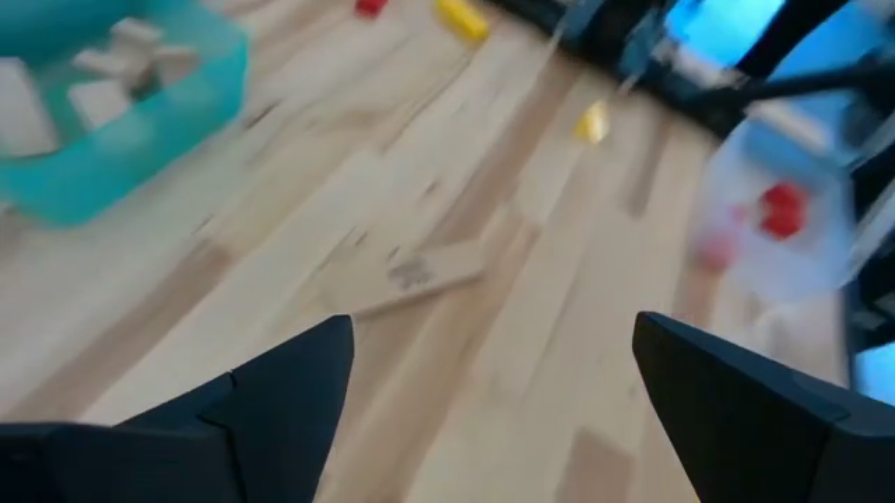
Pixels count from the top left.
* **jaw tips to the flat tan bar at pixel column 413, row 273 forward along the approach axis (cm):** 21.3
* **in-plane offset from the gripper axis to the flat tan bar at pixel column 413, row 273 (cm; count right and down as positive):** (-3.9, 7.0)
